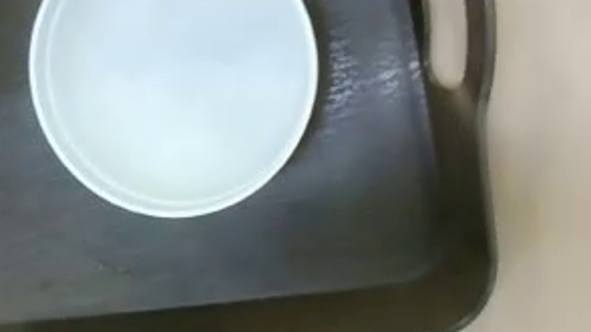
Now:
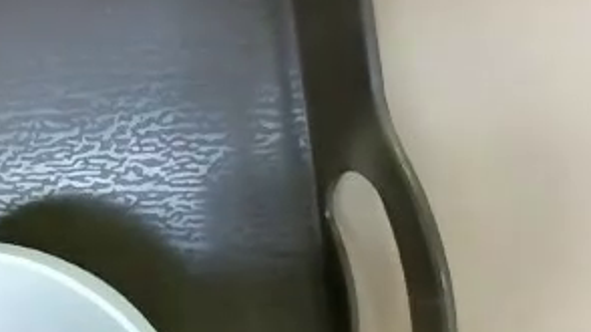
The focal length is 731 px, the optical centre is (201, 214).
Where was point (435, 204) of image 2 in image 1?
out of view
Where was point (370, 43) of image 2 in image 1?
out of view
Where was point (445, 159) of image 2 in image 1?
out of view
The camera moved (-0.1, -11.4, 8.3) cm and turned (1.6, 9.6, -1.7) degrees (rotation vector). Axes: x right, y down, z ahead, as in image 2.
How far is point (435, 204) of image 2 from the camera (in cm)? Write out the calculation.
Match in image 1: out of view, so can't triangulate
Depth by eye ≈ 21.7 cm
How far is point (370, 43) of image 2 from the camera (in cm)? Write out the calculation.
Match in image 1: out of view, so can't triangulate
Depth by eye ≈ 18.4 cm
